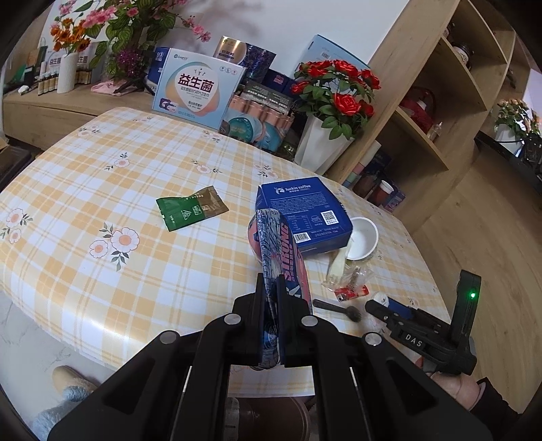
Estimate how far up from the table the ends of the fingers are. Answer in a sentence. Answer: The fingertips are 4.9 in off the table.
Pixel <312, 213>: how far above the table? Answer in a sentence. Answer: Measured up from the table, pixel <312, 213> is at 2.6 in.
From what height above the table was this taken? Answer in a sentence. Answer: The camera is 8.9 in above the table.
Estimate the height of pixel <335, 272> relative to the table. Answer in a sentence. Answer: Relative to the table, the height of pixel <335, 272> is 0.7 in.
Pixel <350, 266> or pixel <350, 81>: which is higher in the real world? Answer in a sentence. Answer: Of pixel <350, 266> and pixel <350, 81>, pixel <350, 81> is higher.
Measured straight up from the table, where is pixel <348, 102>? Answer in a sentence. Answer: Measured up from the table, pixel <348, 102> is at 10.1 in.
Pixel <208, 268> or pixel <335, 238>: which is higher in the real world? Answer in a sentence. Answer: The one that's higher is pixel <335, 238>.
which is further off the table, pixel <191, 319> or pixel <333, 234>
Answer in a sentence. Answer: The one that's higher is pixel <333, 234>.
